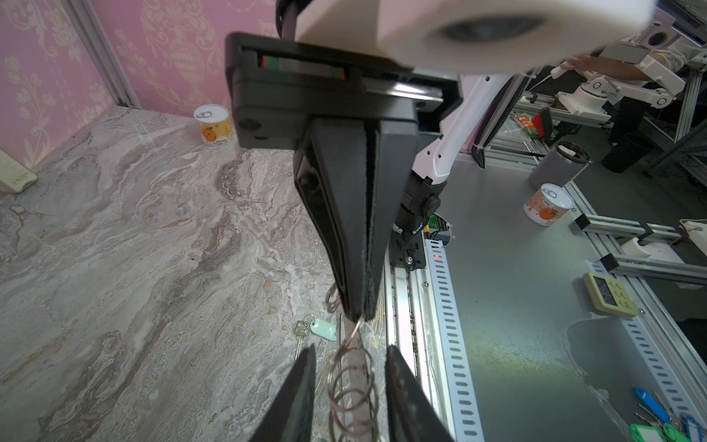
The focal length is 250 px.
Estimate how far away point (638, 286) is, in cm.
53.9
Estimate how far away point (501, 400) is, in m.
0.369
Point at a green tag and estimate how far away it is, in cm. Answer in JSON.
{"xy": [322, 329], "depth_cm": 39.1}
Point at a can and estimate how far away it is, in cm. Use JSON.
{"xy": [212, 115], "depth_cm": 58.2}
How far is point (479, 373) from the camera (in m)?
0.387
